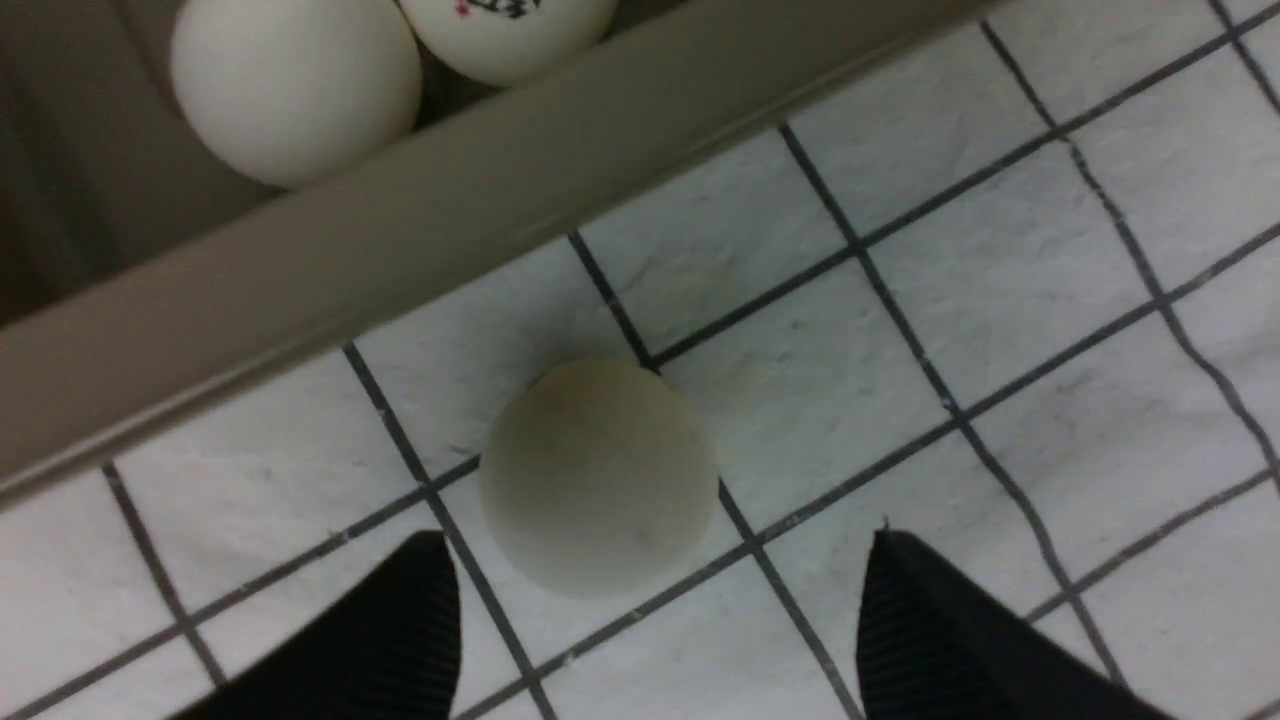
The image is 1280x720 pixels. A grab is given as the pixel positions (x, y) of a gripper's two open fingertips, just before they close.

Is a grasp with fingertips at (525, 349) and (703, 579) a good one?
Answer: Yes

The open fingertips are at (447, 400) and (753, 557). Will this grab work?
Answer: Yes

